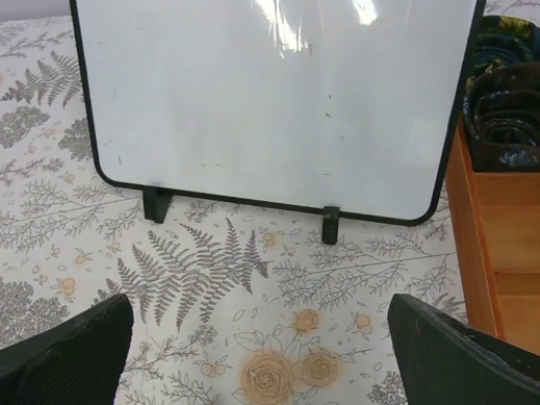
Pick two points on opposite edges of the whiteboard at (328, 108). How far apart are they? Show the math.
True span ≈ 29.3 cm
Endpoints: (90, 108), (457, 108)
Span in pixels = 457 - 90 = 367 px
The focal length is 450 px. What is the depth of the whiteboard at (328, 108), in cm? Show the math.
Distance = focal length * true span / span in pixels = 450 * 29.3 / 367 = 35.9 cm
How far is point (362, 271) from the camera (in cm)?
37.9
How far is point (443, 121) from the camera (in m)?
0.319
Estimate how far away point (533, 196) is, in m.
0.377
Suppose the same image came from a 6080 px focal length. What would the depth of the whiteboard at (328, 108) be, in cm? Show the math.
Distance = focal length * true span / span in pixels = 6080 * 29.3 / 367 = 485.4 cm
